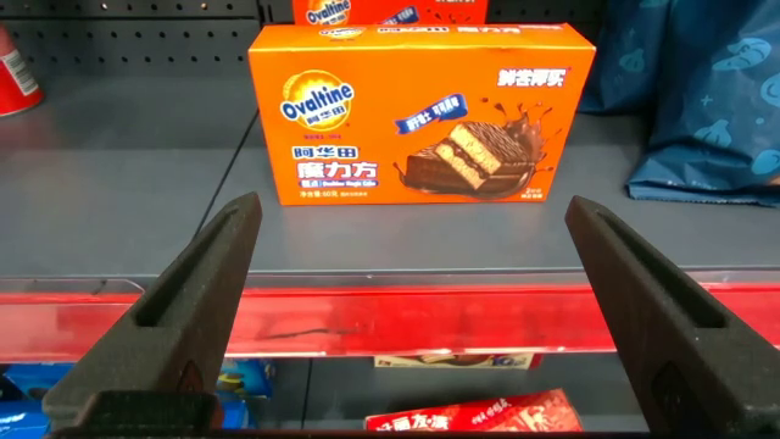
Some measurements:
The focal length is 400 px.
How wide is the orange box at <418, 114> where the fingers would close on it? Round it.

That'd be about 11cm.

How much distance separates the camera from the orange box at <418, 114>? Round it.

I'd estimate 23cm.

